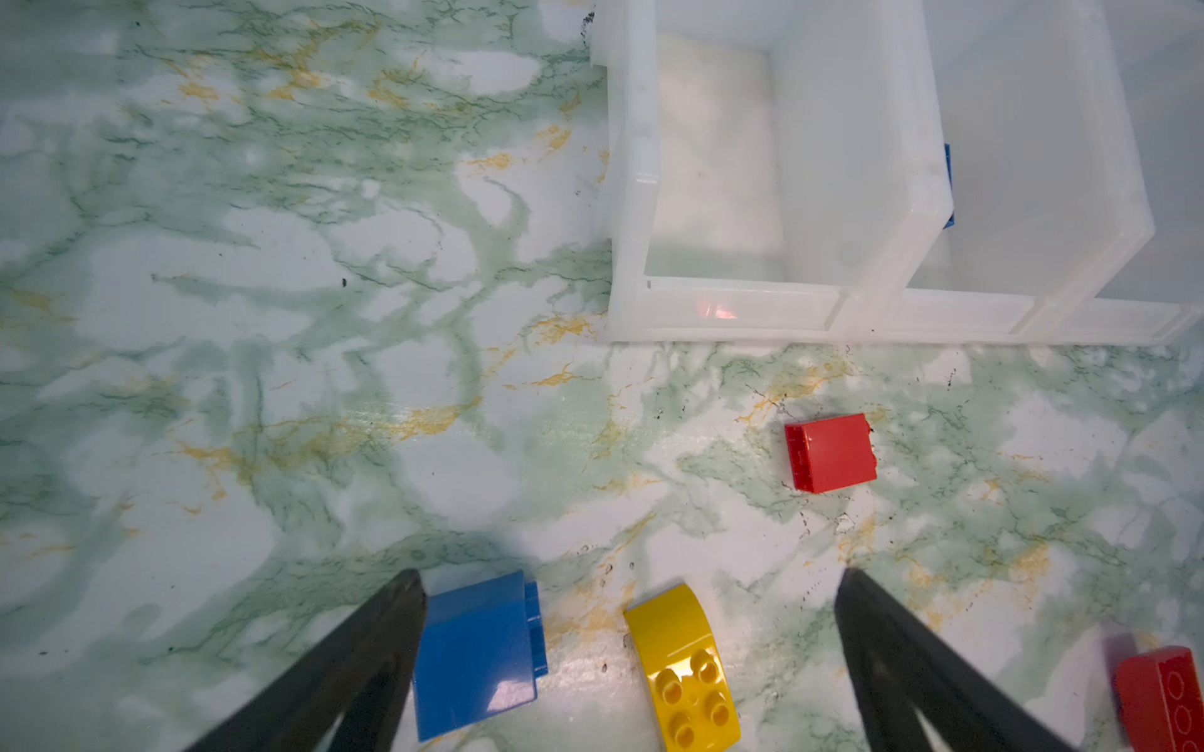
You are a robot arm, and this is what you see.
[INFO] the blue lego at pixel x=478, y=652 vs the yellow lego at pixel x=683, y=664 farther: The yellow lego.
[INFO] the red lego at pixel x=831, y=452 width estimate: 42 mm.
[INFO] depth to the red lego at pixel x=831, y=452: 211 mm.
